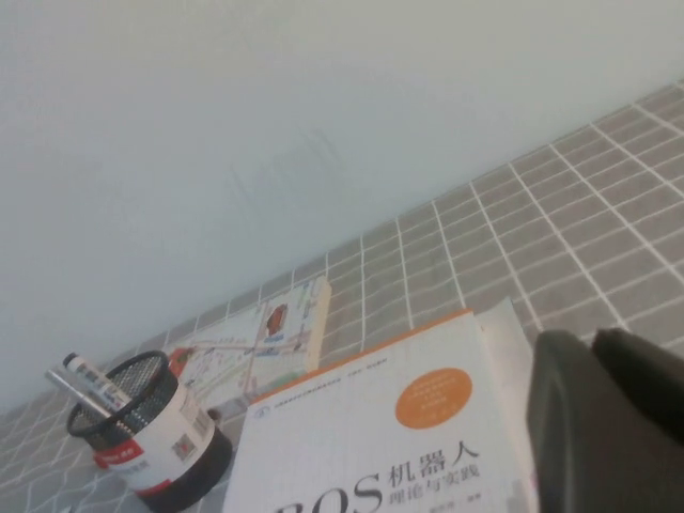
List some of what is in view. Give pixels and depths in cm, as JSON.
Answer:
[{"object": "pen holder", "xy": [150, 433], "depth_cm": 48.2}]

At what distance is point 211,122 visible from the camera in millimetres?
741

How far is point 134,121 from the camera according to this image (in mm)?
741

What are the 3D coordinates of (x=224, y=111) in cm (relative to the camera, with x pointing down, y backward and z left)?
(-17.3, -73.5, 12.3)

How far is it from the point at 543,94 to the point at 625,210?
0.234 meters

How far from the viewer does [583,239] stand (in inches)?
21.23

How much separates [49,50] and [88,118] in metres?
0.079

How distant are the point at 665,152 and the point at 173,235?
552 millimetres

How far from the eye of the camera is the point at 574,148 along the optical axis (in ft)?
2.317

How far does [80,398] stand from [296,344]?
201 mm

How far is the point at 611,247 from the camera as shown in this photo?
20.06 inches

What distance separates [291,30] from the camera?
2.277 ft

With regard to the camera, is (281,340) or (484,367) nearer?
(484,367)

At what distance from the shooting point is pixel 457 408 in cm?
37.3

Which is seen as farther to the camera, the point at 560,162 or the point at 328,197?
the point at 328,197

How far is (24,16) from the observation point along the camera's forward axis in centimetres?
68.9

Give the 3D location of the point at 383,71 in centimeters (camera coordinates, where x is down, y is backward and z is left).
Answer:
(-21.3, -71.4, -5.5)

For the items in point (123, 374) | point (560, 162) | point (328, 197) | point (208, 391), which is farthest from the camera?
point (328, 197)
